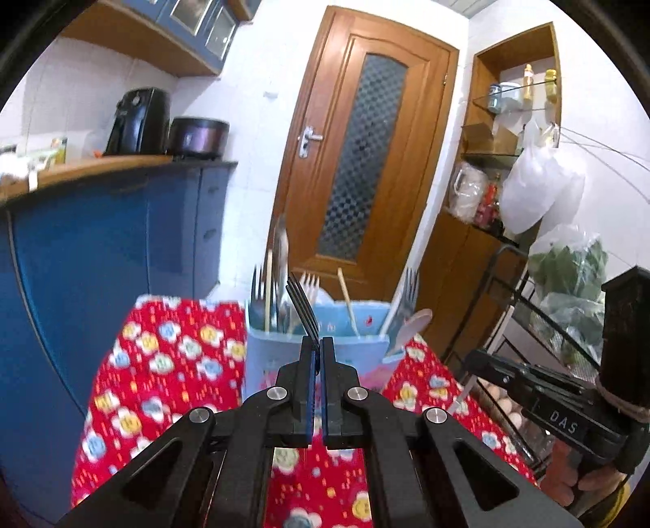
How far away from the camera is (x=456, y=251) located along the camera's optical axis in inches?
41.86

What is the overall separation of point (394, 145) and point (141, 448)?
1538mm

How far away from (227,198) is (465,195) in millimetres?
1319

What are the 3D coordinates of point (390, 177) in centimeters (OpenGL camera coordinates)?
(40.1, 57.7, -131.7)

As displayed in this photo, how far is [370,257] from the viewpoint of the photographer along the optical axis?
59.95 inches

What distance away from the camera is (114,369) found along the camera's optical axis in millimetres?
250

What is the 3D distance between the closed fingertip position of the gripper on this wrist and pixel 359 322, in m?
0.194

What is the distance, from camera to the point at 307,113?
44.94 inches

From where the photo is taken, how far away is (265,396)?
3.03 inches

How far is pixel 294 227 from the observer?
4.661 ft

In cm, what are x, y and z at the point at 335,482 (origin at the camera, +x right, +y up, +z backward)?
(1.7, -22.0, -20.5)

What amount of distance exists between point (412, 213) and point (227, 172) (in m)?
1.097

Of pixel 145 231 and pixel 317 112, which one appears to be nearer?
pixel 145 231

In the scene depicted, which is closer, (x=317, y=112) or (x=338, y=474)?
(x=338, y=474)

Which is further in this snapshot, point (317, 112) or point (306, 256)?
point (306, 256)

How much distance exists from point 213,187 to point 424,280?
1214 mm

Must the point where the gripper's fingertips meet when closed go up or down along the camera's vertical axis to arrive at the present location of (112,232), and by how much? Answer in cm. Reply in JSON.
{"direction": "up", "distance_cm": 15.1}

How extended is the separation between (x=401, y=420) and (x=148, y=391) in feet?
1.060

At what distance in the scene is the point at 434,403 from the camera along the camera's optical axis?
324 millimetres

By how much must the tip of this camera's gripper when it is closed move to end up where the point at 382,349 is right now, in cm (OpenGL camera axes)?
(6.8, -4.3, -13.0)

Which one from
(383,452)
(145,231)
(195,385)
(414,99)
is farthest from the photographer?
(414,99)

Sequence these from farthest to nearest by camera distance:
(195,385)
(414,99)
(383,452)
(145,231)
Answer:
(414,99), (145,231), (195,385), (383,452)

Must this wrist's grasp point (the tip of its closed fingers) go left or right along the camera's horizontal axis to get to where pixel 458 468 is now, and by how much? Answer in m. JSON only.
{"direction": "right", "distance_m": 0.035}

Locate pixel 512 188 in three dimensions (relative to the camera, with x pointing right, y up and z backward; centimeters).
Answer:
(58.6, 27.4, -56.4)

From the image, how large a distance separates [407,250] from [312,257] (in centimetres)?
59.2

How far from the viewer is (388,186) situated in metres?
1.339

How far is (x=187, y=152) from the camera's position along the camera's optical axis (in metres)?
0.938
